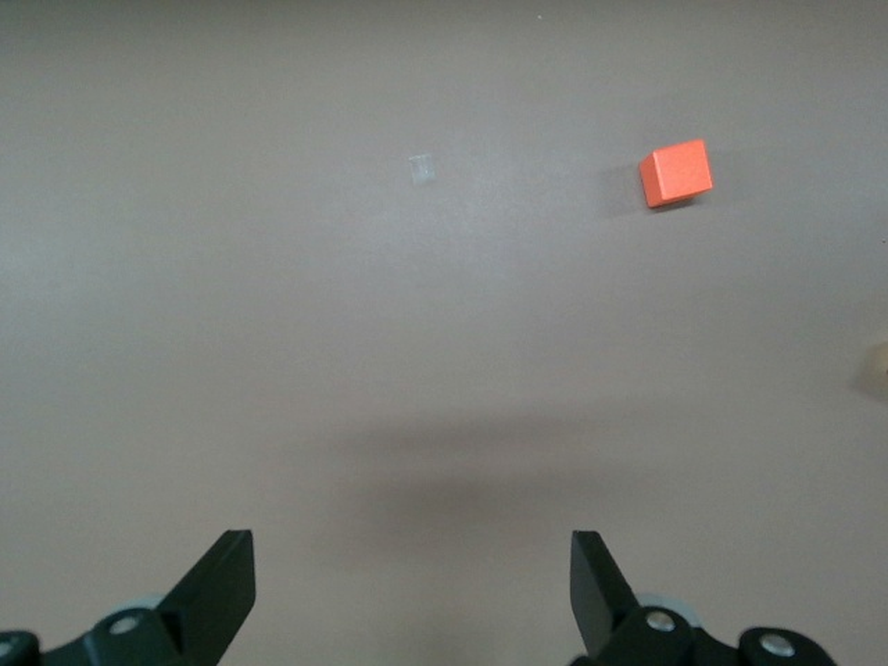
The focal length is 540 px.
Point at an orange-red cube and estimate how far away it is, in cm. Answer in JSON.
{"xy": [675, 175], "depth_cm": 52.0}
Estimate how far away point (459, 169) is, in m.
0.572
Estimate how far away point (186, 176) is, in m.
0.588
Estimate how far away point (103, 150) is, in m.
0.591
